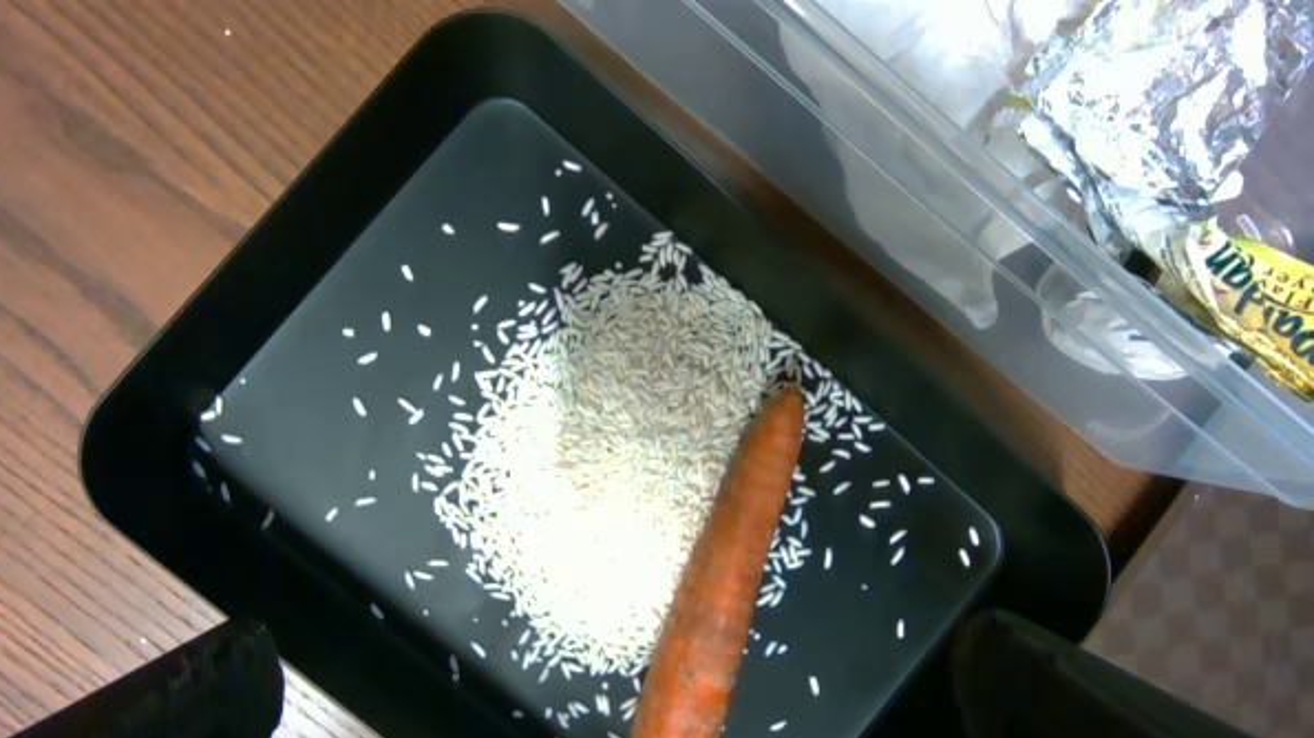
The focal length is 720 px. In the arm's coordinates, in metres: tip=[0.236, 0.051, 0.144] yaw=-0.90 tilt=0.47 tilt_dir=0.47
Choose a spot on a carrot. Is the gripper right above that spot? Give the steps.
Carrot: at (692, 672)
Spot straight below the gripper: (564, 500)
Offset right in the picture ~ 0.040 m
Offset up in the picture ~ -0.051 m
Picture right, in the arm's axes = (cos(yaw), sin(yaw)) = (cos(-0.90), sin(-0.90)) = (0.622, -0.783)
Picture up, in the arm's axes = (-sin(yaw), cos(yaw)) = (0.783, 0.622)
Move = offset right * picture right + offset up * picture up = 0.040 * (0.622, -0.783) + (-0.051) * (0.783, 0.622) = (-0.015, -0.063) m
New position = tip + move = (0.236, 0.051) + (-0.015, -0.063) = (0.221, -0.012) m
Distance to move = sqrt((-0.015)**2 + (-0.063)**2) = 0.065 m
Lined up (within 0.02 m)? 0.065 >= 0.02, so no
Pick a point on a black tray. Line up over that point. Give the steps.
Black tray: at (486, 78)
Spot straight below the gripper: (564, 500)
Offset right in the picture ~ -0.027 m
Offset up in the picture ~ 0.139 m
Picture right, in the arm's axes = (cos(yaw), sin(yaw)) = (cos(-0.90), sin(-0.90)) = (0.622, -0.783)
Picture up, in the arm's axes = (-sin(yaw), cos(yaw)) = (0.783, 0.622)
Move = offset right * picture right + offset up * picture up = -0.027 * (0.622, -0.783) + 0.139 * (0.783, 0.622) = (0.092, 0.108) m
New position = tip + move = (0.236, 0.051) + (0.092, 0.108) = (0.328, 0.159) m
Distance to move = sqrt(0.092**2 + 0.108**2) = 0.142 m
Already lined up (within 0.02 m)? 0.142 >= 0.02, so no
